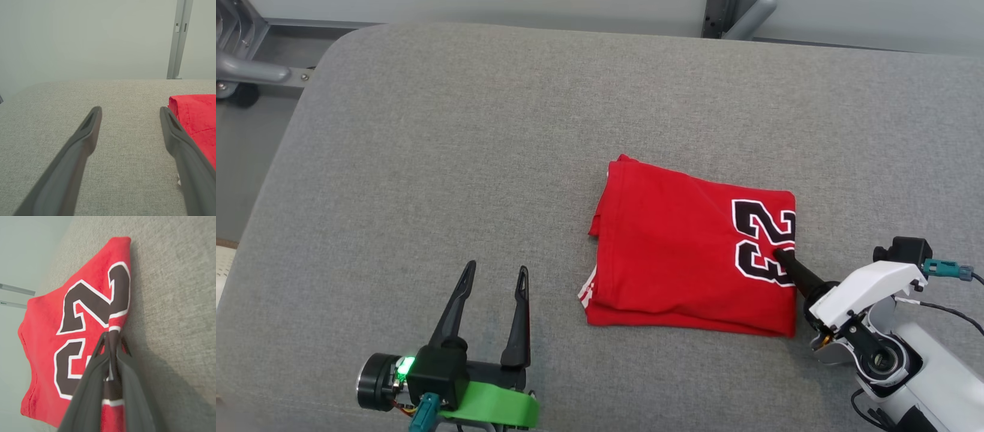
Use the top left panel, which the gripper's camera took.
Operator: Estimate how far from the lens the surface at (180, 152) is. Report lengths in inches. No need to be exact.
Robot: about 3 inches
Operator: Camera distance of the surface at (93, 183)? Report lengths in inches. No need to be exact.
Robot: about 8 inches
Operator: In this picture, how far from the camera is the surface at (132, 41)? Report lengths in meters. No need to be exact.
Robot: about 0.67 meters
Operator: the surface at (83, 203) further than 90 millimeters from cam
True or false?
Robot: true
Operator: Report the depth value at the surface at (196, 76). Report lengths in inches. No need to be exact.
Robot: about 29 inches
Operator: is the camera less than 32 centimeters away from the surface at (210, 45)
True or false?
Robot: false
